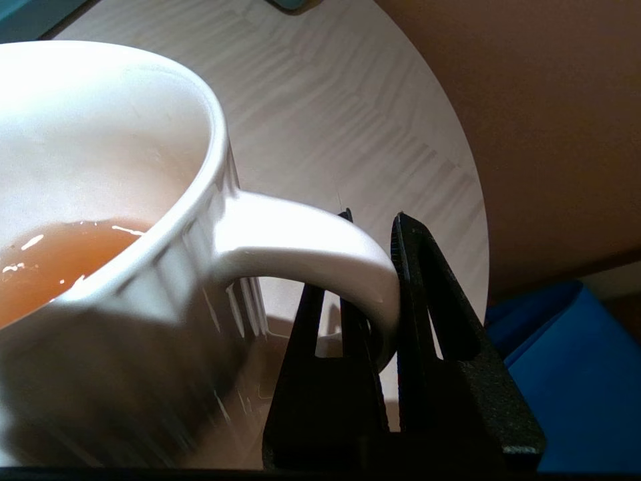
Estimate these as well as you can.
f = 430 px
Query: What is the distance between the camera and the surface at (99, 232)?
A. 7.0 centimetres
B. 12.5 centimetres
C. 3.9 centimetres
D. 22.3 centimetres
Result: B
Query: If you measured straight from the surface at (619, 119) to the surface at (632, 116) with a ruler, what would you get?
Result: 1.1 centimetres
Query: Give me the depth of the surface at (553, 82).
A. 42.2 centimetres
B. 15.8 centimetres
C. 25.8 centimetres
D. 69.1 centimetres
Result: A
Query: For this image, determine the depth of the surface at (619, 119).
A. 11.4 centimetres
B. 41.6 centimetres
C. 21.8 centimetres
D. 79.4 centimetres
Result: B
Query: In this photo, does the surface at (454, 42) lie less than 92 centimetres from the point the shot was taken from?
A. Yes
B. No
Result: A
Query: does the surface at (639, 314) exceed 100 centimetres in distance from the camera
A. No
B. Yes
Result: A
